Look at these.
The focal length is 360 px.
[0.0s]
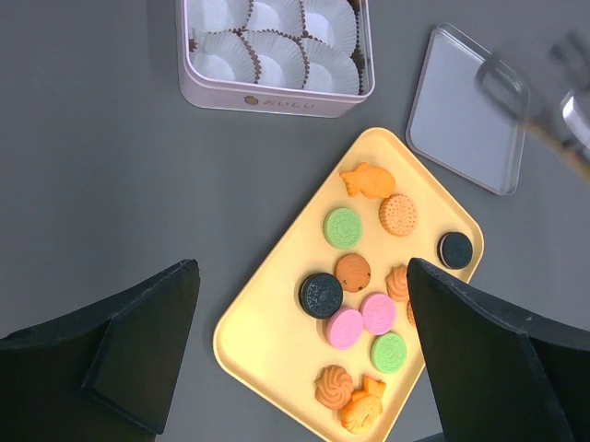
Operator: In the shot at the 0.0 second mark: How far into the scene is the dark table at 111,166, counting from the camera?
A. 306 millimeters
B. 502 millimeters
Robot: A
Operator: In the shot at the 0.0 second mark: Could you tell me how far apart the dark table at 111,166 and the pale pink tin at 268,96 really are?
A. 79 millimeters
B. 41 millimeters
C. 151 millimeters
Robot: C
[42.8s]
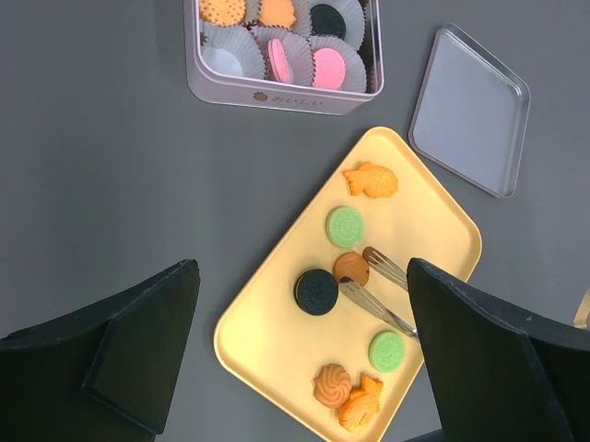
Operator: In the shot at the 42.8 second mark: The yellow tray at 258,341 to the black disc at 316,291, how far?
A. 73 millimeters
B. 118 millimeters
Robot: A
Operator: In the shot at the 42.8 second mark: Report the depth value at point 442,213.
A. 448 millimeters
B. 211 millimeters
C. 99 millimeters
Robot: A
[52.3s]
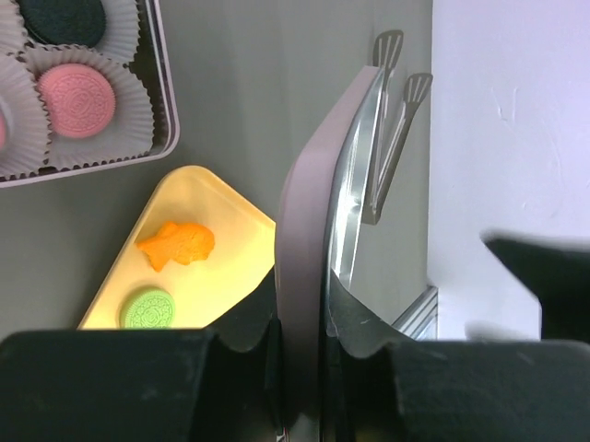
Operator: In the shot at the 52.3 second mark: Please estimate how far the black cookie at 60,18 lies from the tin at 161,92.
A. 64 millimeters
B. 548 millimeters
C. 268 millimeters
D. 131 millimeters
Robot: A
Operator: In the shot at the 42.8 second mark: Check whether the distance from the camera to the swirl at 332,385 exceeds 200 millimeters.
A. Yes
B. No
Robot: A
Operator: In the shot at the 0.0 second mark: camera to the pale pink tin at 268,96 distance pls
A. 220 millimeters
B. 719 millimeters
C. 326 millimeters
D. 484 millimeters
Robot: C
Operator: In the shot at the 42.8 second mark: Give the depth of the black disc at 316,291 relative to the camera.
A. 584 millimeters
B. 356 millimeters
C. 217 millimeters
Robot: B
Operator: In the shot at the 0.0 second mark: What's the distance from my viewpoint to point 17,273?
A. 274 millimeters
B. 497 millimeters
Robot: A
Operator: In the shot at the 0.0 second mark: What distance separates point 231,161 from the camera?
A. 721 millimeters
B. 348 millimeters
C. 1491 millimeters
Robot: B
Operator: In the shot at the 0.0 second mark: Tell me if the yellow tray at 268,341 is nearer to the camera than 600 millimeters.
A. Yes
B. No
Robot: A
